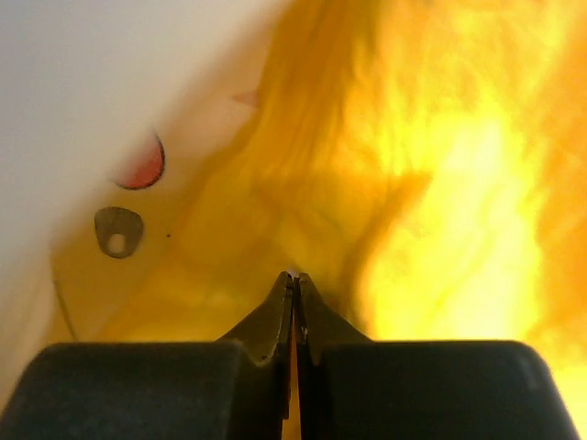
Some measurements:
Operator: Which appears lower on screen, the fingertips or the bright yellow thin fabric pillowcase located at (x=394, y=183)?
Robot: the fingertips
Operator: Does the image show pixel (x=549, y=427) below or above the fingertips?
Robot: below
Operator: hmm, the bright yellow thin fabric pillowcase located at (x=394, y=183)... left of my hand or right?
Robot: right
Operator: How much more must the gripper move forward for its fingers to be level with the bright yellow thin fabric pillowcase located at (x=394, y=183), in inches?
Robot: 0.8 inches
